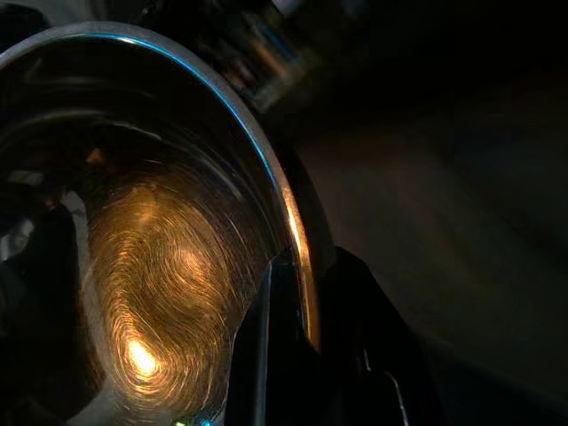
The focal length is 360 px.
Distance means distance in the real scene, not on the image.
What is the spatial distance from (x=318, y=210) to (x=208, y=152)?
0.182ft

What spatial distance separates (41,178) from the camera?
150 millimetres

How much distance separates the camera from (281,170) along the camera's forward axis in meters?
0.075

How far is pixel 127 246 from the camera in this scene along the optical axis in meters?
0.151

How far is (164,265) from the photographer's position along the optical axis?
0.143 metres

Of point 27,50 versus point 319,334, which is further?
point 27,50

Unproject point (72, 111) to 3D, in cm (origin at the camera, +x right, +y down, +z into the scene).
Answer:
(-8.0, -3.6, 13.5)

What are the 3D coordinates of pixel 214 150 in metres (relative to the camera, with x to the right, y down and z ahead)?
(-0.023, -0.019, 0.120)

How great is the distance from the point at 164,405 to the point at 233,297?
55 mm

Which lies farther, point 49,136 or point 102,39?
point 49,136

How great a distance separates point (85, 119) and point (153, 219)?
4.6 centimetres

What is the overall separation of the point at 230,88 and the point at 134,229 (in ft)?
0.297

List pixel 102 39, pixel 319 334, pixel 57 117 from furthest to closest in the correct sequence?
pixel 57 117 > pixel 102 39 > pixel 319 334

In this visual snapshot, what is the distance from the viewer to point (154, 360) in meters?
0.142

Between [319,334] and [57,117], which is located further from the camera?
[57,117]

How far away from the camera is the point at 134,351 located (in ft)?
0.475

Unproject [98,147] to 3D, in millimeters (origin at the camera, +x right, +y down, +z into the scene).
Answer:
(-75, -24, 144)

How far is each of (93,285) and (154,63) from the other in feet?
0.349

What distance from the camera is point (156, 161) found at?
0.453 feet

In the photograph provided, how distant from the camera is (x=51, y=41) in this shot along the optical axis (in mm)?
103

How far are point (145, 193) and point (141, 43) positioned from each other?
0.069m

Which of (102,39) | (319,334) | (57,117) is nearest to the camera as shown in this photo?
(319,334)

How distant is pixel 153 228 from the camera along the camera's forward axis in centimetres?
14.5
